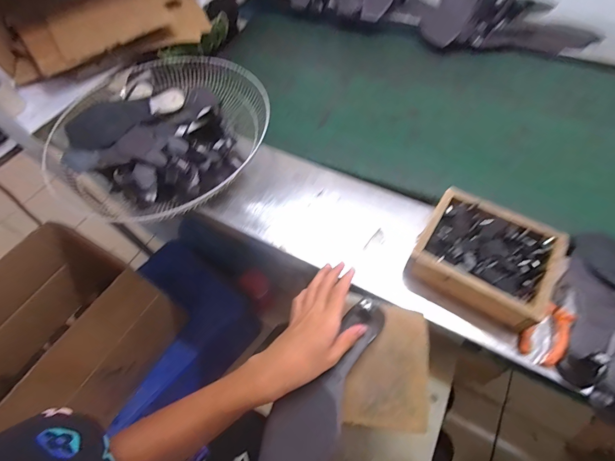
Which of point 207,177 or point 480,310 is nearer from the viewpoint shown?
point 480,310

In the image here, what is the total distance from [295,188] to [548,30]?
0.754 m

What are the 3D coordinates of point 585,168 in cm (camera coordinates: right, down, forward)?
(53.8, -12.0, 61.5)

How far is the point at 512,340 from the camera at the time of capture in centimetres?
45.1

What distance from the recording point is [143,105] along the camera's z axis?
68.0 centimetres

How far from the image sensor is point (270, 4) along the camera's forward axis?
1.051 m

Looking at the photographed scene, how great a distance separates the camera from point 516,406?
3.569ft

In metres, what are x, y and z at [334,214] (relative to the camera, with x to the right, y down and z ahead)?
(0.050, -0.030, 0.583)

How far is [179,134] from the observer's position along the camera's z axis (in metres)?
0.541

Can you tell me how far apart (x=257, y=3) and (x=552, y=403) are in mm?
1646

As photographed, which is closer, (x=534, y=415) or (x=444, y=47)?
(x=444, y=47)

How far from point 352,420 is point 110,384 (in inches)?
27.54

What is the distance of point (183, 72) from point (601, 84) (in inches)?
37.23

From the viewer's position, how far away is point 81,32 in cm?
73.0

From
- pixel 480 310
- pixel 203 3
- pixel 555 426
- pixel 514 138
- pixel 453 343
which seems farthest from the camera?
pixel 555 426

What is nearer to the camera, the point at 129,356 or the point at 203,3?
the point at 129,356

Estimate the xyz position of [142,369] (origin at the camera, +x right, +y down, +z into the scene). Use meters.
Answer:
(-0.462, 0.390, 0.893)

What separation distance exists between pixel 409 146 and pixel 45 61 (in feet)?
3.002

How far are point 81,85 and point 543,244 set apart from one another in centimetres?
102.0

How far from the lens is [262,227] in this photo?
575mm

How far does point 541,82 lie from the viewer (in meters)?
0.717

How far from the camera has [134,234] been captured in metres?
1.500

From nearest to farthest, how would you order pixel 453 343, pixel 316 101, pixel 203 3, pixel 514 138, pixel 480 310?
pixel 480 310
pixel 453 343
pixel 514 138
pixel 316 101
pixel 203 3
